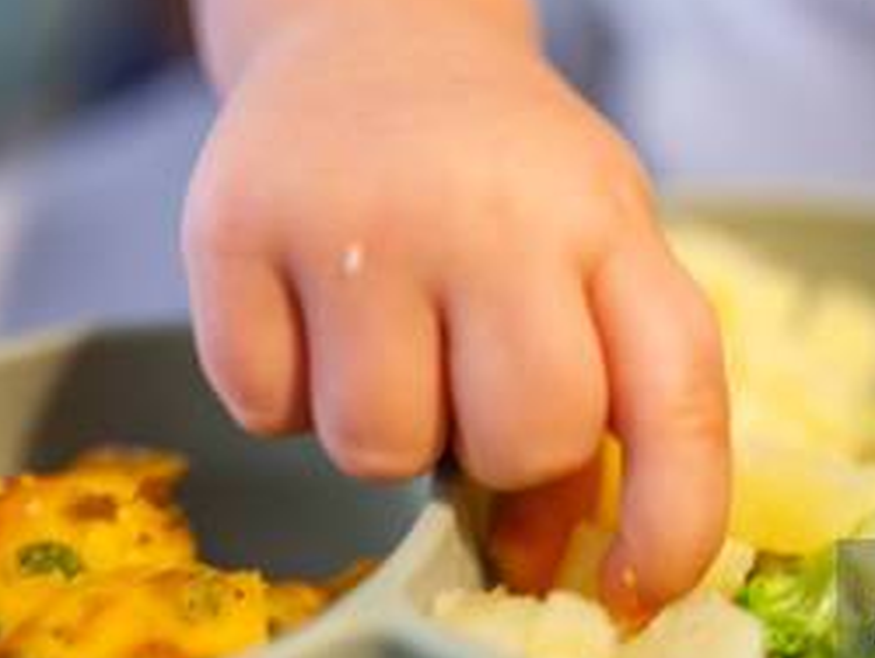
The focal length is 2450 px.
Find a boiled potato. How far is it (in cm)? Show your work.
Location: (533, 628)
Edges: (435, 600), (614, 649)
Apparent size = sqrt((614 - 435)^2 + (649 - 600)^2) = 186 px
Actual size: about 2.0 cm
Depth = focal length * actual size / apparent size = 2450 * 2.0 / 186 = 26.3 cm
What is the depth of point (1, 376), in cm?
31.7
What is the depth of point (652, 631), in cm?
27.1
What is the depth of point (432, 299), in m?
0.267
